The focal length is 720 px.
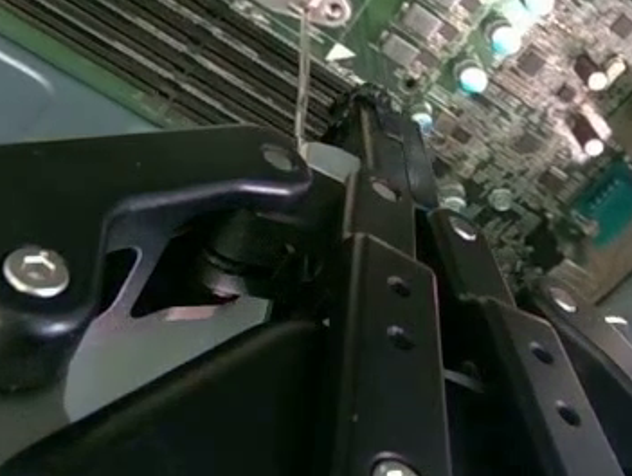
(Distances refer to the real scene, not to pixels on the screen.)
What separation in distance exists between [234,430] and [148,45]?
166mm

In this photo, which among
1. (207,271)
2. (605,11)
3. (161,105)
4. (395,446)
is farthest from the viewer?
(161,105)

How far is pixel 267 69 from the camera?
0.710ft

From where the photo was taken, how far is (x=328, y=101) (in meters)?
0.22

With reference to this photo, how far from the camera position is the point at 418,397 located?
3.07 inches

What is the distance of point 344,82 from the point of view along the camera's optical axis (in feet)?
0.71

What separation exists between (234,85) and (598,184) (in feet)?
0.40

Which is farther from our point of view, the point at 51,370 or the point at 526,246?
the point at 526,246

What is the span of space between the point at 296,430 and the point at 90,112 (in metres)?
0.17

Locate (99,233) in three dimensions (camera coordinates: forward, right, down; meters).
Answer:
(0.083, -0.025, -0.001)

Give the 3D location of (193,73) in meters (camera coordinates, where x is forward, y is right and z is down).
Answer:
(0.218, -0.038, -0.051)

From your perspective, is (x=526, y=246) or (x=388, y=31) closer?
(x=388, y=31)

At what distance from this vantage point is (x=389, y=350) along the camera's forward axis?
0.08m

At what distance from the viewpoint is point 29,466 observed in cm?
6.1

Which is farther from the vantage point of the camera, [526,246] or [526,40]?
[526,246]

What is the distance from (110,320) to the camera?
3.84 inches

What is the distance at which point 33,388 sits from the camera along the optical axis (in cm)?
7.6

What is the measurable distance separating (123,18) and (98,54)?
1.5cm

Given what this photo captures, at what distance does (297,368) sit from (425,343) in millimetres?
16

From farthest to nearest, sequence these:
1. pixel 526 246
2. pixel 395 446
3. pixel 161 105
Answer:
pixel 526 246, pixel 161 105, pixel 395 446

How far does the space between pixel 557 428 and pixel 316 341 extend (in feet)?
0.10

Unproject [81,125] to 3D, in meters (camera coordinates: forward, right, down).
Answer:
(0.212, -0.070, -0.034)

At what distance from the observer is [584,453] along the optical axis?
0.266 feet
